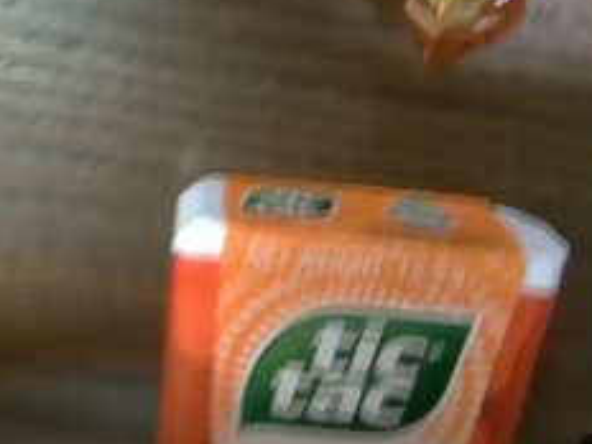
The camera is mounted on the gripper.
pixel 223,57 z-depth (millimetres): 85
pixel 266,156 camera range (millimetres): 89
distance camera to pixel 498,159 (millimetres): 93
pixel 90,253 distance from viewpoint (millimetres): 91
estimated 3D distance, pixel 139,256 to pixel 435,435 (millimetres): 36
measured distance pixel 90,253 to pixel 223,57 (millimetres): 26
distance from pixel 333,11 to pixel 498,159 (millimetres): 25
